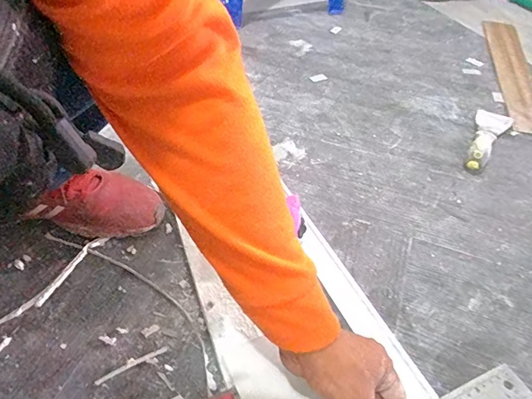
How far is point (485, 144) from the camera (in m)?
0.68
